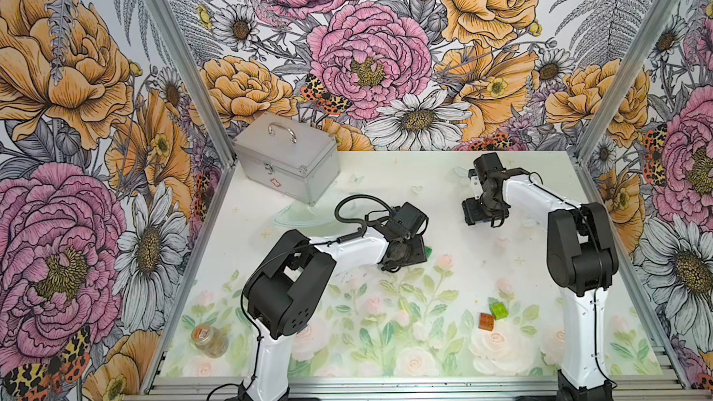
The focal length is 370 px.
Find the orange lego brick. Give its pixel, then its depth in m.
(486, 322), 0.867 m
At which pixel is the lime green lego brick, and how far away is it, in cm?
(499, 310), 88.9 cm
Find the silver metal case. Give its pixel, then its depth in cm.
(296, 157), 103.2 cm
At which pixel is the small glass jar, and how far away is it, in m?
(213, 342), 0.807 m
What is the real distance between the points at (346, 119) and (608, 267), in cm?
82.8
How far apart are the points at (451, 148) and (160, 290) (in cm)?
93.9
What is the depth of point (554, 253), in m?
0.619
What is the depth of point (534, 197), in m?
0.690
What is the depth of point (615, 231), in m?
1.107
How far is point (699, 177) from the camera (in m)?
0.810
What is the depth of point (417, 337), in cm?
86.4
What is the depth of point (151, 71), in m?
0.880
